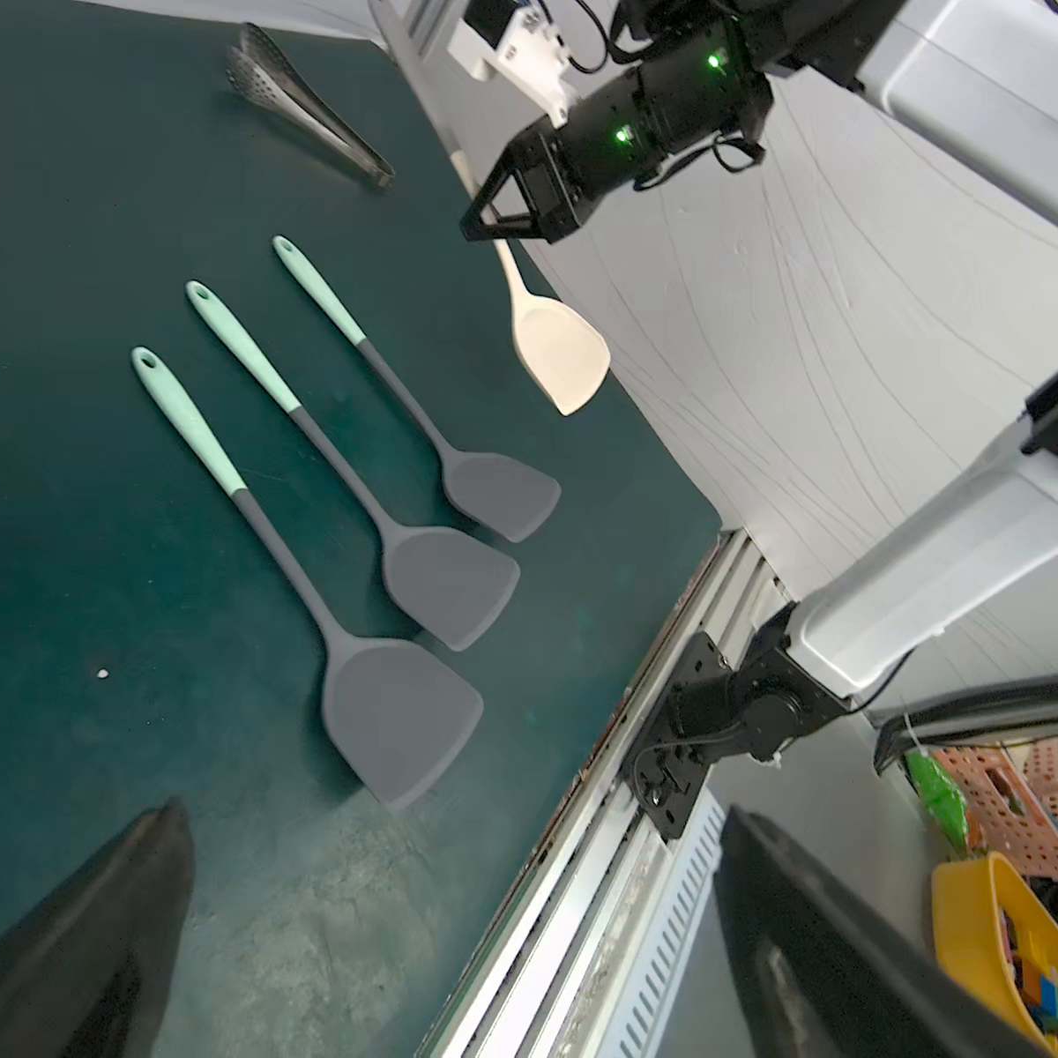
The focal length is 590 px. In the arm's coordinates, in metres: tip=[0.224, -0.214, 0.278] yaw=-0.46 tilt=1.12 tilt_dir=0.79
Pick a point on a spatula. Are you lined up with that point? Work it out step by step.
Spatula: at (404, 711)
Spot straight below the gripper: (149, 883)
Error right in the picture ~ 0.122 m
Error up in the picture ~ 0.089 m
Picture right, in the arm's axes = (cos(yaw), sin(yaw)) = (cos(-0.46), sin(-0.46)) = (0.896, -0.444)
Picture up, in the arm's axes = (-sin(yaw), cos(yaw)) = (0.444, 0.896)
Move = error right * picture right + error up * picture up = 0.122 * (0.896, -0.444) + 0.089 * (0.444, 0.896) = (0.149, 0.026) m
Goal = tip + move = (0.224, -0.214) + (0.149, 0.026) = (0.373, -0.188) m
Length of the move = sqrt(0.149**2 + 0.026**2) = 0.151 m
Lined up (within 0.02 m)? 0.151 >= 0.02, so no
